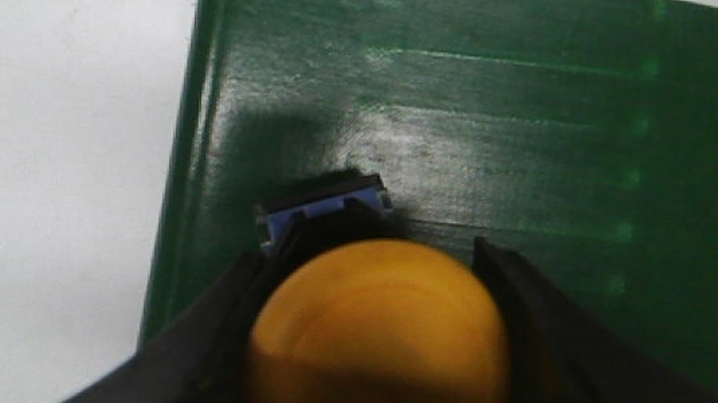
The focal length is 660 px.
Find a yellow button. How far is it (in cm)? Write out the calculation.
Pixel: (377, 349)
Edge pixels: (247, 368), (507, 368)
Span in pixels = 507 - 247 = 260 px
Actual span ~ 3.9 cm
Depth = focal length * actual span / span in pixels = 660 * 3.9 / 260 = 9.9 cm
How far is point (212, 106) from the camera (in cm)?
16.9
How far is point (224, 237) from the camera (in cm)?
16.8
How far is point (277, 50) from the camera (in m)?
0.170
